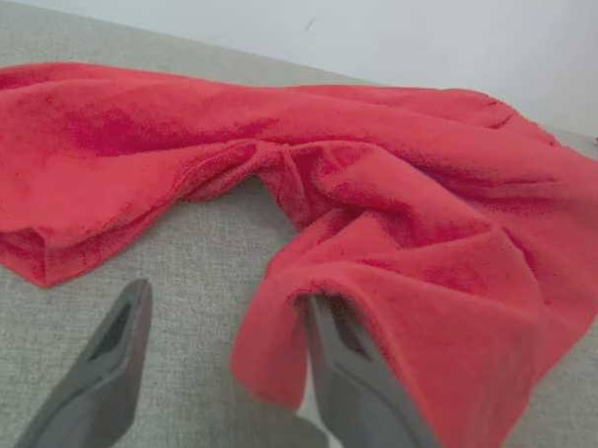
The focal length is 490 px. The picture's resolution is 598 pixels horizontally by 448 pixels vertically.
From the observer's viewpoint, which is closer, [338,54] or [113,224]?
[113,224]

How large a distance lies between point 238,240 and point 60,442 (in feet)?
0.465

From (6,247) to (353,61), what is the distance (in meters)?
0.559

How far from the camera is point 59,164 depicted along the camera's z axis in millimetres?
186

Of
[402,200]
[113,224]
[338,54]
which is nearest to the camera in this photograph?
[113,224]

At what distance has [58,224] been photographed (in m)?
0.155

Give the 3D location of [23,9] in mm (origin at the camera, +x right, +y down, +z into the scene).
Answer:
(-202, -160, 339)

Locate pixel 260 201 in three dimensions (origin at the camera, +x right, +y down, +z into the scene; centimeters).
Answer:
(-1.8, -1.1, 22.8)

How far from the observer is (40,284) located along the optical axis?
0.151m

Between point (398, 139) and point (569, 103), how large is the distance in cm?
65.4

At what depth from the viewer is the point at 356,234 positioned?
18.3cm

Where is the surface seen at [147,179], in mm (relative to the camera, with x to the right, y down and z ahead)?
(-59, -18, 183)

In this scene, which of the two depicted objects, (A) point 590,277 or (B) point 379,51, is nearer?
(A) point 590,277

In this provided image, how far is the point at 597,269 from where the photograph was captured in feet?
0.781

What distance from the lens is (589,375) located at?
227 millimetres

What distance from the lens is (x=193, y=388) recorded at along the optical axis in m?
0.147

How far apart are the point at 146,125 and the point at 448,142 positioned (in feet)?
0.419

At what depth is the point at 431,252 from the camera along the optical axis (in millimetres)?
163

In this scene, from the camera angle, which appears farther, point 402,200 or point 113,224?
point 402,200

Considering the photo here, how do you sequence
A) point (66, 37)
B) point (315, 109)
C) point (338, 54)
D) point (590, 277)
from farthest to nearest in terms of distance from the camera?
1. point (338, 54)
2. point (66, 37)
3. point (590, 277)
4. point (315, 109)

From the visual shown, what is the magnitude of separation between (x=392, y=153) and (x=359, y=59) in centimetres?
46.6

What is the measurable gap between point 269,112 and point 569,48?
25.40 inches

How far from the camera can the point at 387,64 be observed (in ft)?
2.153
